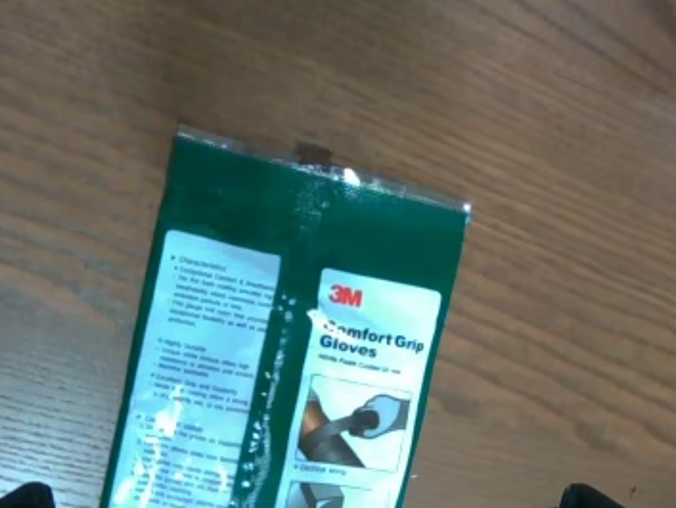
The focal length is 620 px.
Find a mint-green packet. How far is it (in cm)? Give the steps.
Position in the image: (305, 255)
Opposite edges: (126, 384), (414, 446)
Span in the image = √((414 - 126)² + (446 - 384)²) = 295 px
True span ≈ 13.5 cm
Depth = focal length · true span / span in the image = 620 · 13.5 / 295 = 28.4 cm
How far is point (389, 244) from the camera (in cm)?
28.7
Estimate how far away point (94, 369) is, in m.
0.27
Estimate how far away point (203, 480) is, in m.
0.27
